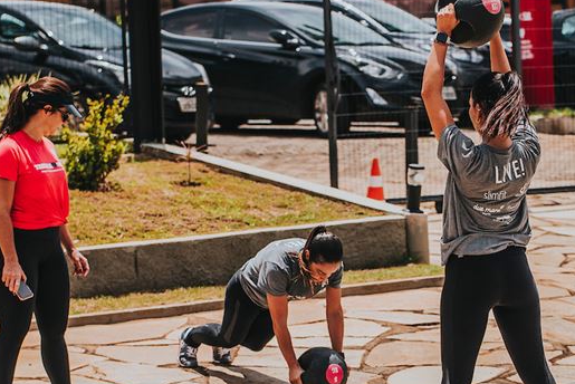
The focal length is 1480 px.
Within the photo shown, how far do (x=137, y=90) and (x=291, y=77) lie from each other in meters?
3.91

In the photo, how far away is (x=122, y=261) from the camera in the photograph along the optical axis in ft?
35.2

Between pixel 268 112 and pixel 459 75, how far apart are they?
247cm

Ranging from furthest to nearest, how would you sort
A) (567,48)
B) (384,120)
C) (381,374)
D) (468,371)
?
(567,48) → (384,120) → (381,374) → (468,371)

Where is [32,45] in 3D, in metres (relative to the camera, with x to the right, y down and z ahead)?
(-2.70, -1.56, 15.65)

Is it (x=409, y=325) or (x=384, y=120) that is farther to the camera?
(x=384, y=120)

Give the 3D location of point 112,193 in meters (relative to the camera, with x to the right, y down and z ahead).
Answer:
(-1.46, 0.01, 12.32)

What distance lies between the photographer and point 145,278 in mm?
10793

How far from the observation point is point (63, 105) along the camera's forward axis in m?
7.16

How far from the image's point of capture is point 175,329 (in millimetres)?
9697

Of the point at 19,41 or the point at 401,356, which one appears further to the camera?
the point at 19,41

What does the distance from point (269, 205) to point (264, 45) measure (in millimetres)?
6590

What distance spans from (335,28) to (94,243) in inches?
267

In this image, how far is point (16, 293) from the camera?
6.96 m

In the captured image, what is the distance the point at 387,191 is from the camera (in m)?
14.6

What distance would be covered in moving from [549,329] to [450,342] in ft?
11.6

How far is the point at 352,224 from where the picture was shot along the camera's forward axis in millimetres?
11359

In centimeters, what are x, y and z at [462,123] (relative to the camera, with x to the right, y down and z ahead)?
(211, -83, 1786)

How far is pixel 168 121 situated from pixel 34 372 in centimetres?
780

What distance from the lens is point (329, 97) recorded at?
45.2 feet

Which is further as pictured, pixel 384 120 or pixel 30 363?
pixel 384 120

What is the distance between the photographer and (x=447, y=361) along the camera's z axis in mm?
5924

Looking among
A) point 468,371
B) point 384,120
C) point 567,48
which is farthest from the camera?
point 567,48
